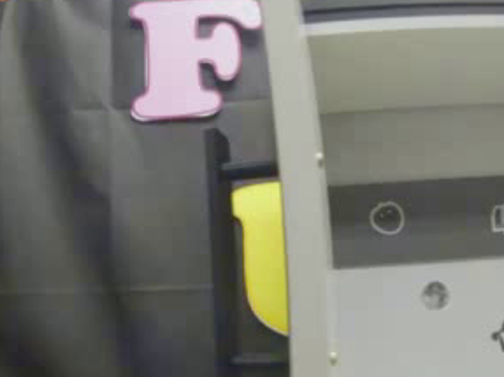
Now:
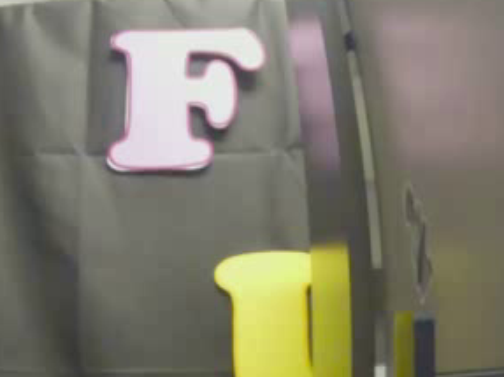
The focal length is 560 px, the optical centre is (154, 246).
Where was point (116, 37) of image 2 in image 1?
[134, 8]
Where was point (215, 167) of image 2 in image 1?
[224, 113]
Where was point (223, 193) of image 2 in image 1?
[233, 135]
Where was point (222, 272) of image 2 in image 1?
[234, 202]
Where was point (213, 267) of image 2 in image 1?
[227, 198]
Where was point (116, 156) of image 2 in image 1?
[139, 109]
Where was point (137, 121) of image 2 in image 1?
[156, 78]
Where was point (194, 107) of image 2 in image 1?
[204, 64]
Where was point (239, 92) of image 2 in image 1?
[243, 48]
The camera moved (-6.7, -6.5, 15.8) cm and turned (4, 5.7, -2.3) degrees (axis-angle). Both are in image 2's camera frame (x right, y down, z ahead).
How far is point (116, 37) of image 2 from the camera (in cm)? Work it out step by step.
Same point in image 1: (134, 8)
Lens distortion: too large to triangulate
Depth ≈ 108.7 cm
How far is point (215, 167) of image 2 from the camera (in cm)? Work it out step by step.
Same point in image 1: (224, 113)
Lens distortion: too large to triangulate
Depth ≈ 98.4 cm
